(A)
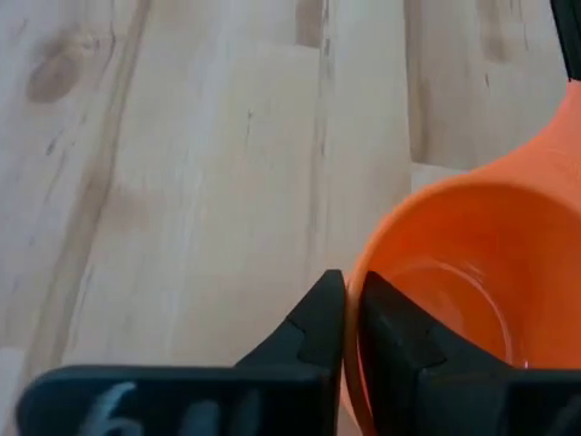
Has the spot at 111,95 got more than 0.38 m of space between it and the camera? no
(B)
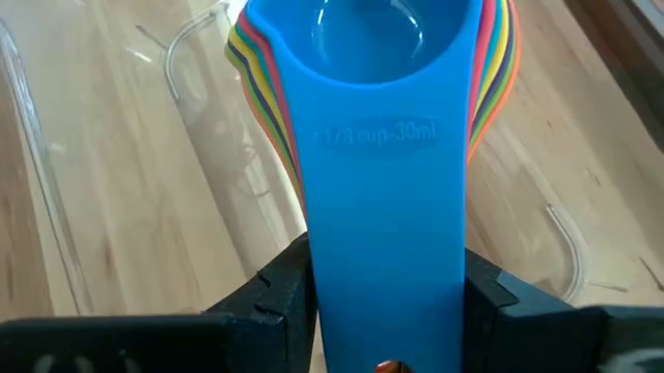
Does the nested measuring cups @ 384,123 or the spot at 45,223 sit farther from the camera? the spot at 45,223
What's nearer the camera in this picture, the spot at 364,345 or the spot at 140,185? the spot at 364,345
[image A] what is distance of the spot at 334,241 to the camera 0.156 m
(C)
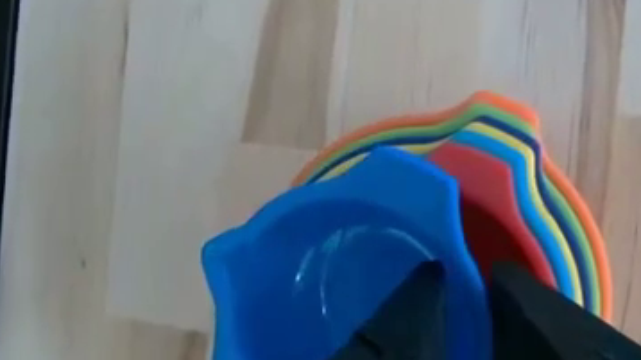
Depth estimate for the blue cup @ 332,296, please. 0.118 m
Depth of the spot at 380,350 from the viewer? 0.069 m
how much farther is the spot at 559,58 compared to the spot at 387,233 0.065 m
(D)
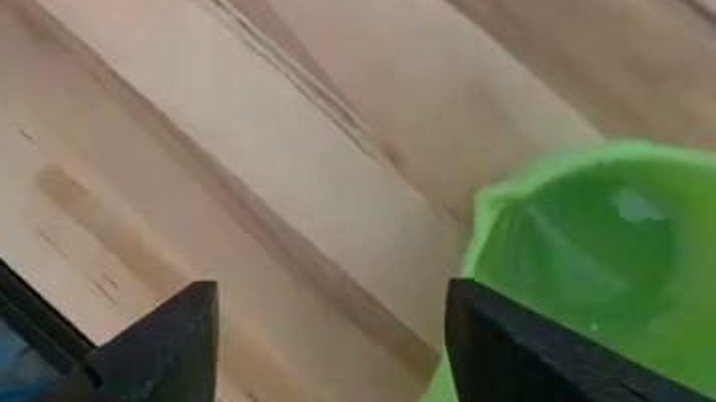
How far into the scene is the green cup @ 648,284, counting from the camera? 0.213 m
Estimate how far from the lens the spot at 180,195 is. 0.230 m
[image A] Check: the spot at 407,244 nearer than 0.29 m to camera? yes
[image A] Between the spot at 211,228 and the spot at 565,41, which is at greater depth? the spot at 565,41
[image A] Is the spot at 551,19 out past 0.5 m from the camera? no
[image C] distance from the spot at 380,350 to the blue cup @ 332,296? 0.049 m
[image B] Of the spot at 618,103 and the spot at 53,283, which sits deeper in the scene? the spot at 53,283
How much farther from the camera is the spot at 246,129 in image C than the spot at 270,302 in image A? 0.070 m
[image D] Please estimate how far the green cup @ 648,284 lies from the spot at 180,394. 0.175 m
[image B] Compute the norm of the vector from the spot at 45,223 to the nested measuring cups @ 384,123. 0.230 m
